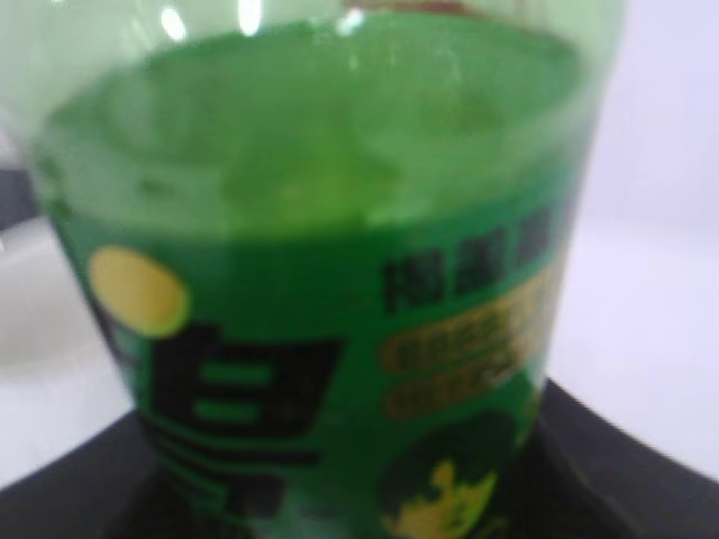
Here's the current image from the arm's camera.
(1) What's the distance to the surface at x=621, y=331 from the camera position? I need it in centimetres. Reply in plain English.
Solution: In camera coordinates, the surface at x=621, y=331 has a depth of 23.3 centimetres.
(2) Range to the surface at x=621, y=286? I need it in centimetres. Reply in plain English.
Solution: The camera sees the surface at x=621, y=286 at a depth of 25.8 centimetres.
(3) The surface at x=638, y=352 or the surface at x=622, y=104: which one is farther away from the camera? Reply in plain English.
Solution: Looking at the surface at x=638, y=352 and the surface at x=622, y=104, the one further back is the surface at x=622, y=104.
(4) How far is the surface at x=548, y=460 from me, looking through this camera? I need it in centimetres. Reply in plain English.
Solution: From the lens, the surface at x=548, y=460 is about 7.2 centimetres away.
(5) distance camera the surface at x=634, y=310
I need it in centimetres. Reply in plain English.
Solution: The camera sees the surface at x=634, y=310 at a depth of 24.4 centimetres.
(6) Is it more than 4.2 centimetres from the camera to the surface at x=553, y=505?
Solution: Yes
(7) If you measured straight from the surface at x=548, y=460 to the surface at x=634, y=310 with a ruler, what would you get? I need it in centimetres. Reply in plain English.
Solution: In the real scene, the surface at x=548, y=460 and the surface at x=634, y=310 are separated by 19.6 centimetres, point to point.
